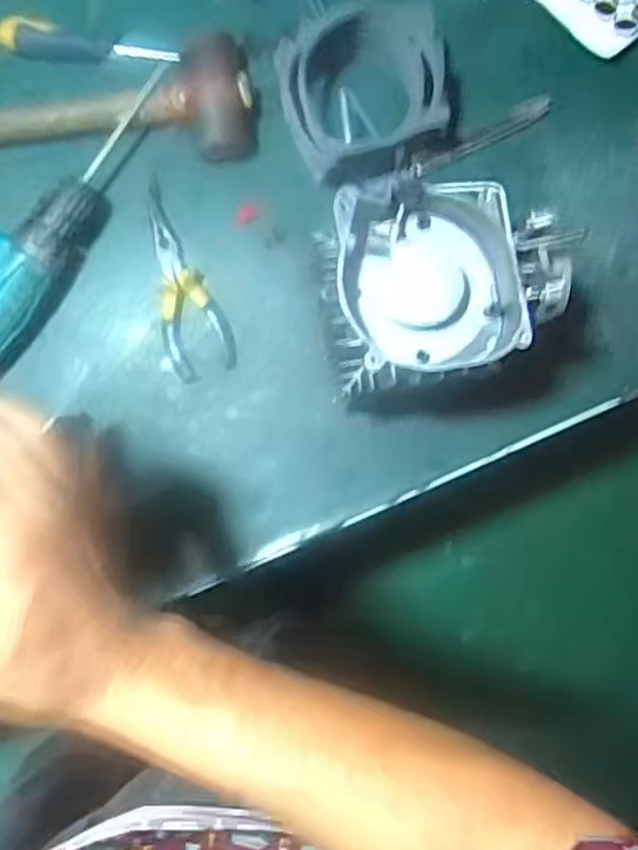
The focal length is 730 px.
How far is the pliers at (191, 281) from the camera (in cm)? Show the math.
Edges: (153, 176), (189, 383)
Real span across the line of sight ≈ 18.1 cm
Span in pixels = √((189 − 153)² + (383 − 176)²) = 210 px
Depth = focal length × real span ÷ span in pixels = 730 × 18.1 ÷ 210 = 62.9 cm
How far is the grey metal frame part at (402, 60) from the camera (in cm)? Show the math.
Edges: (282, 112), (449, 56)
Real span across the line of sight ≈ 14.6 cm
Span in pixels = √((449 − 282)² + (112 − 56)²) = 176 px
Depth = focal length × real span ÷ span in pixels = 730 × 14.6 ÷ 176 = 60.6 cm
